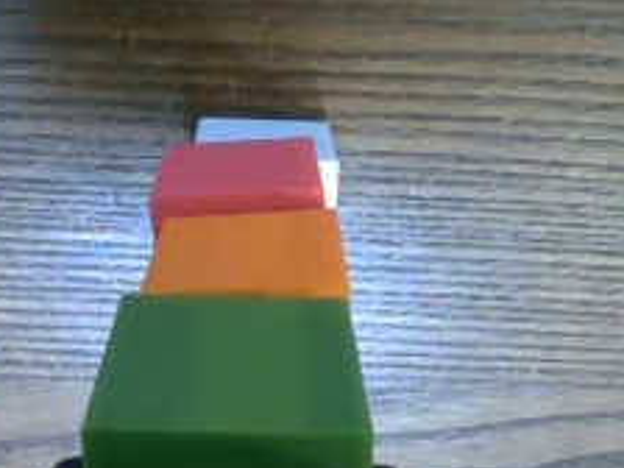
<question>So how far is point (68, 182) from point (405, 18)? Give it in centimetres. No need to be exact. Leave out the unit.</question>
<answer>8</answer>
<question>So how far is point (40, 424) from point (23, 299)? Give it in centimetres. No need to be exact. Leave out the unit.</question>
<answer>3</answer>
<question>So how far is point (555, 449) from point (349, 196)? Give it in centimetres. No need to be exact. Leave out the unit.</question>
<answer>8</answer>
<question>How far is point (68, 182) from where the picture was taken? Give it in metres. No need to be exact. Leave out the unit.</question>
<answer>0.19</answer>
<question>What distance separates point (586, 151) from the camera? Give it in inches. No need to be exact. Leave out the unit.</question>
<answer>7</answer>
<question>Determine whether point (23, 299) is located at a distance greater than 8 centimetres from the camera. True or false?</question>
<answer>True.</answer>
